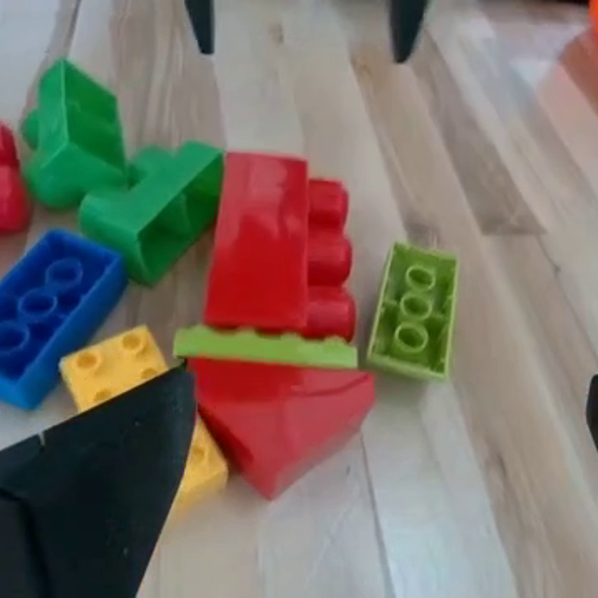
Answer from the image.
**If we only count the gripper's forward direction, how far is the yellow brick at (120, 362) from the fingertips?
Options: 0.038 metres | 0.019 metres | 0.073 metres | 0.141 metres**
0.073 metres

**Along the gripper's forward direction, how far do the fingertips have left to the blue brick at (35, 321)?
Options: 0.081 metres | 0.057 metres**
0.081 metres

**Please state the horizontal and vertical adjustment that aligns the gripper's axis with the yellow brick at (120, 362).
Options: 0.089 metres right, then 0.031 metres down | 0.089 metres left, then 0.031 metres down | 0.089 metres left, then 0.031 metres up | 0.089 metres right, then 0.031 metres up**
0.089 metres left, then 0.031 metres down

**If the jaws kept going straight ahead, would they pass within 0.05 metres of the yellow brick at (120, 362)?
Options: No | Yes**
No

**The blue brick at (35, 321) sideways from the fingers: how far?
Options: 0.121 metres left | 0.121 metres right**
0.121 metres left

